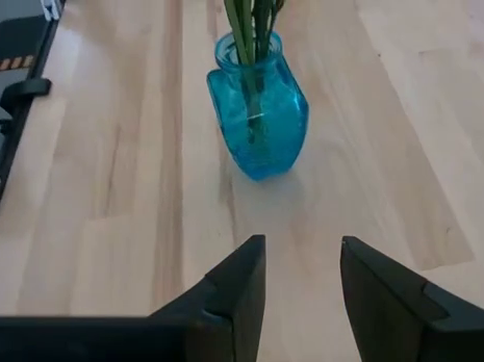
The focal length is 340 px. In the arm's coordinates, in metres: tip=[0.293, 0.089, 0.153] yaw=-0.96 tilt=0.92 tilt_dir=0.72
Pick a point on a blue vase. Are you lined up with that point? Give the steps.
Blue vase: pixel (261, 105)
Spot straight below the gripper: (317, 331)
Offset right in the image ~ -0.028 m
Offset up in the image ~ 0.141 m
Image right, in the arm's axes = (cos(yaw), sin(yaw)) = (cos(-0.96), sin(-0.96)) = (0.574, -0.819)
Image up, in the arm's axes = (-sin(yaw), cos(yaw)) = (0.819, 0.574)
Move = offset right * image right + offset up * image up = -0.028 * (0.574, -0.819) + 0.141 * (0.819, 0.574) = (0.099, 0.104) m
Target = tip + move = (0.293, 0.089) + (0.099, 0.104) = (0.392, 0.193) m
Distance to move = sqrt(0.099**2 + 0.104**2) = 0.144 m
Lined up (within 0.02 m)? 0.144 >= 0.02, so no
